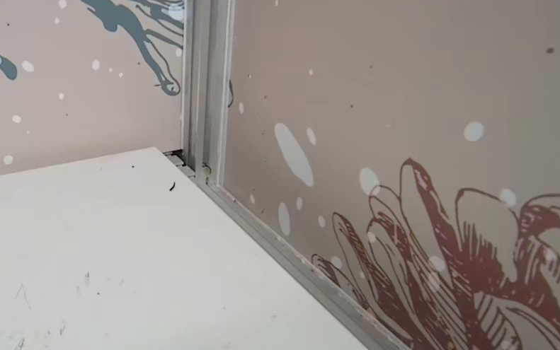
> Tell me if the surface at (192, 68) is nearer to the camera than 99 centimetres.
Yes
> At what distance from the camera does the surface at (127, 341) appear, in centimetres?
It's 27.2 centimetres away.
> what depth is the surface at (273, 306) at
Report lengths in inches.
Maybe 12.7 inches.
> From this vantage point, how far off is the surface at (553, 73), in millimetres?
Roughly 272 millimetres.
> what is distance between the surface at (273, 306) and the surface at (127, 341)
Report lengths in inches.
About 4.0 inches apart.
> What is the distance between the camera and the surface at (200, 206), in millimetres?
It's about 425 millimetres away.
